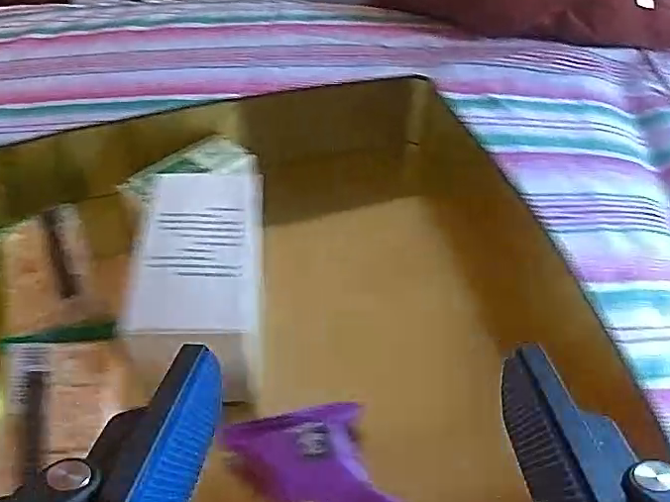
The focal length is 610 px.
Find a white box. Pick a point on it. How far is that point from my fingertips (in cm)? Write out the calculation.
Where the fingertips would meet: at (359, 352), depth ≈ 13.1 cm
White box: at (194, 286), depth ≈ 23.0 cm
Forward = object depth - fingertip depth = 23.0 - 13.1 = 9.9 cm
Right of the fingertips ≈ -6.4 cm
Down from the fingertips ≈ 0.1 cm
Distance = sqrt(forward^2 + right^2 + down^2) = sqrt(9.9^2 + (-6.4)^2 + 0.1^2) = 11.8 cm
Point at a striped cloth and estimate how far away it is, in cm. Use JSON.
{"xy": [646, 223], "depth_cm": 34.1}
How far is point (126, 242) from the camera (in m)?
0.319
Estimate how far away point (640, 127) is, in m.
0.433
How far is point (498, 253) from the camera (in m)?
0.306
